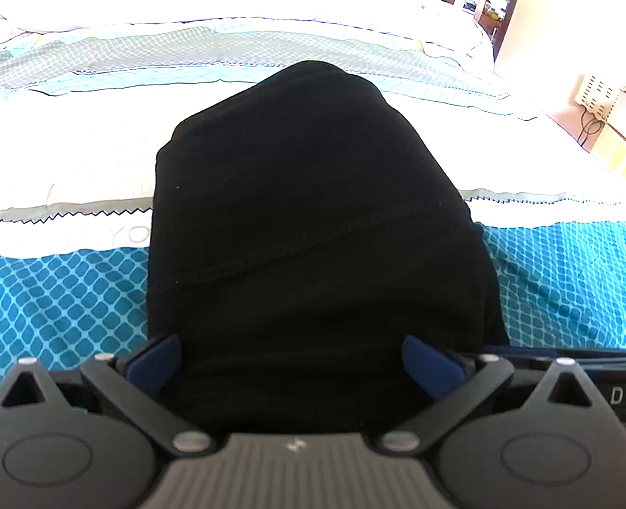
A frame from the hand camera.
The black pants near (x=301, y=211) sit 161 millimeters from the camera.
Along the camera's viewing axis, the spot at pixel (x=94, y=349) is 161 millimeters out.
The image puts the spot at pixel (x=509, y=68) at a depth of 1762 millimeters.
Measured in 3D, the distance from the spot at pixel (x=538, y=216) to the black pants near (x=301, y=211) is 354 millimeters.
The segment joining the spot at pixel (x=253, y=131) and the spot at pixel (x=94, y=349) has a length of 150 millimeters.
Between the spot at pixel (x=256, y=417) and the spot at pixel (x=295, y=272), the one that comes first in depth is the spot at pixel (x=256, y=417).
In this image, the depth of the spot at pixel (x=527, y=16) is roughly 1500 millimeters.
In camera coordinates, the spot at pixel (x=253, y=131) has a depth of 186 millimeters.
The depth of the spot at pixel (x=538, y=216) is 371 millimeters.
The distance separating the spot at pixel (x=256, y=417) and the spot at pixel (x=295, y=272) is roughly 62 millimeters.
